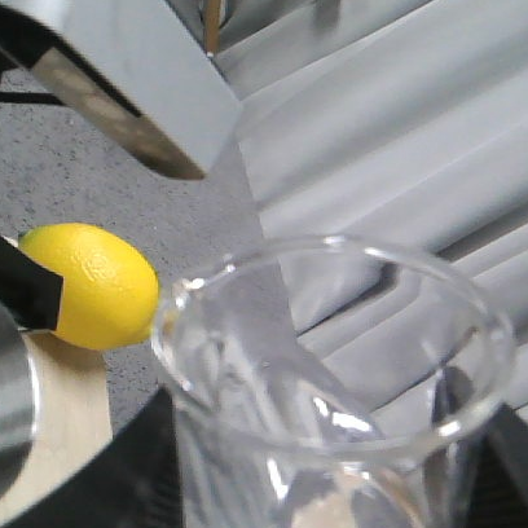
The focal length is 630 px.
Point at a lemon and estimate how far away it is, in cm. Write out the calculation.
Pixel: (111, 285)
Edge pixels: (72, 223), (122, 345)
Span in the image = √((122 - 72)² + (345 - 223)²) = 132 px
Real span ≈ 7.6 cm
Distance from the camera = focal length × real span / span in the image = 630 × 7.6 / 132 = 36.3 cm
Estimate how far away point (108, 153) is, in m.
0.574
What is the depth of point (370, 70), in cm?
81.1
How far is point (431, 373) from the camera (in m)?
0.116
